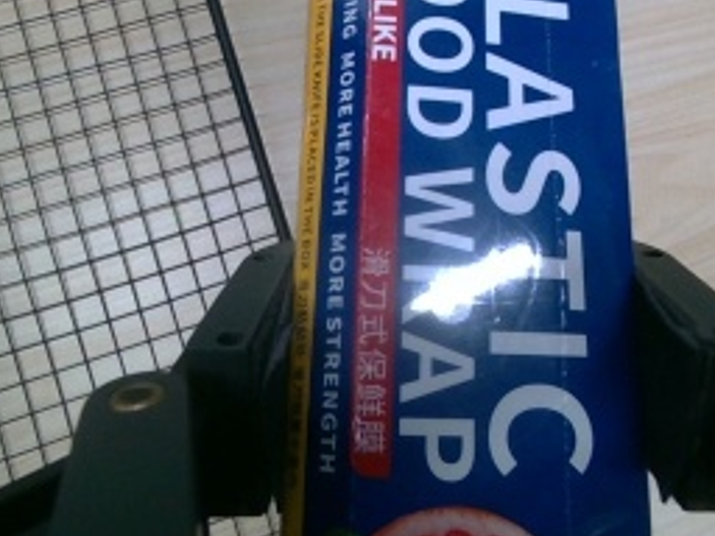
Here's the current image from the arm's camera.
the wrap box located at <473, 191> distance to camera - 3.4 in
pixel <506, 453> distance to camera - 3.1 in
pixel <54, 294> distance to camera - 10.0 in
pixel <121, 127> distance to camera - 10.2 in
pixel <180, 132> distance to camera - 10.2 in
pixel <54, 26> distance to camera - 10.2 in
